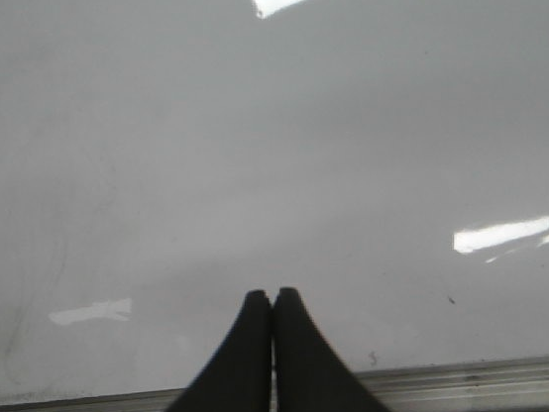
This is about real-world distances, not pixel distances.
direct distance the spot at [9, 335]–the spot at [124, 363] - 6.6 cm
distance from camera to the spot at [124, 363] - 24.1 cm
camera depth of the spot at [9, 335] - 25.5 cm
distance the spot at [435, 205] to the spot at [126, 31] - 16.4 cm
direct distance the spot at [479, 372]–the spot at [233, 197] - 12.3 cm
